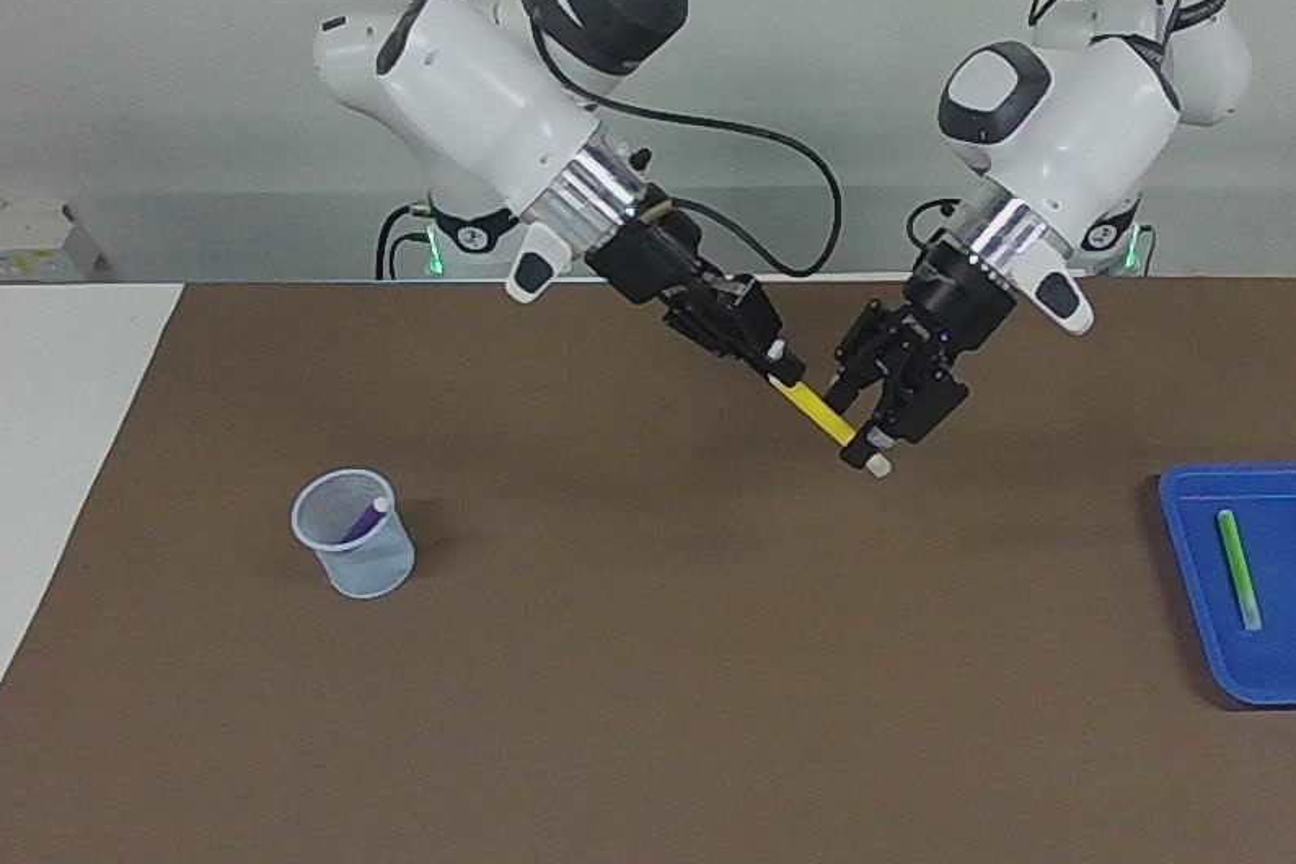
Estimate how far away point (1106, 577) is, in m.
1.011
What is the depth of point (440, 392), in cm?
113.6
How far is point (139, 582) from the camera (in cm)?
98.3
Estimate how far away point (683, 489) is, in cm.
106.4
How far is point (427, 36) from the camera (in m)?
0.605
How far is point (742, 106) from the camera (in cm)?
176.0
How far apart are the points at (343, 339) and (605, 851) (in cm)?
68.9
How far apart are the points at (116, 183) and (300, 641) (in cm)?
135.0
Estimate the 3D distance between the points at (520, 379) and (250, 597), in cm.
35.9
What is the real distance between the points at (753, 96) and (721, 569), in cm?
105.3
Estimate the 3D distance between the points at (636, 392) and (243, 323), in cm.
48.4
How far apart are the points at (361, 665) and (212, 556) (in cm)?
21.1
